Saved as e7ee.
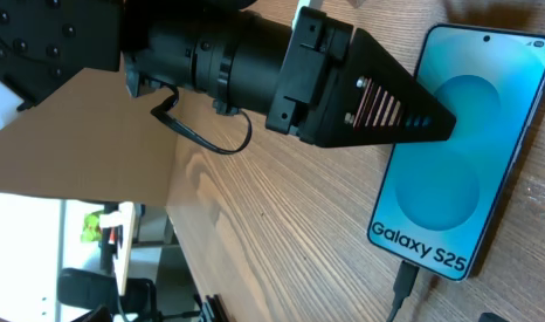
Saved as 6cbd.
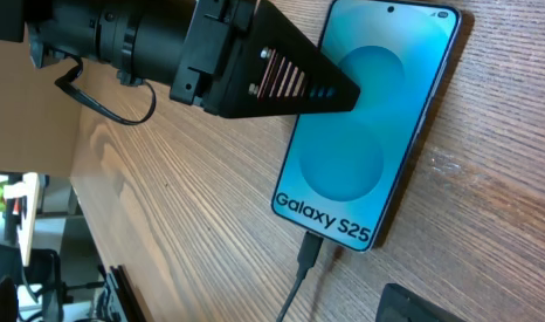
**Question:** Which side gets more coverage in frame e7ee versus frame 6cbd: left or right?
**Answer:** left

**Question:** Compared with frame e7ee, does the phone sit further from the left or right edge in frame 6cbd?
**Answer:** right

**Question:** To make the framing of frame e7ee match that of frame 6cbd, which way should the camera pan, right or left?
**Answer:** right

